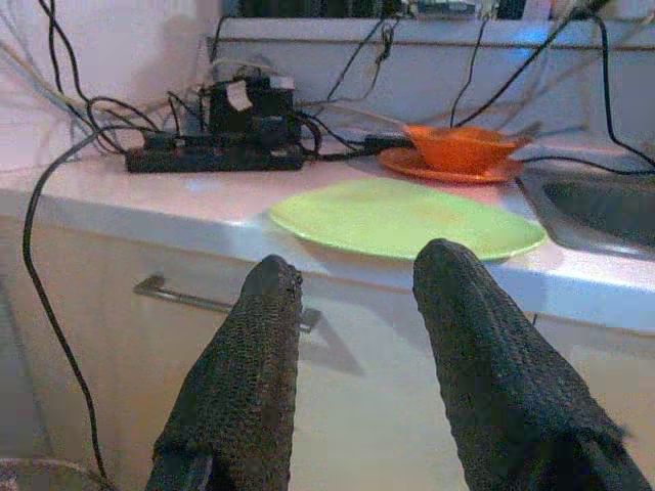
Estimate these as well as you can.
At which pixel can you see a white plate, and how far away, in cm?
can't see any white plate
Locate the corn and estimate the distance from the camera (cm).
no corn in view
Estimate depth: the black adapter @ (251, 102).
around 78.7 cm
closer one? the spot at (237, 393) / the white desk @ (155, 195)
the spot at (237, 393)
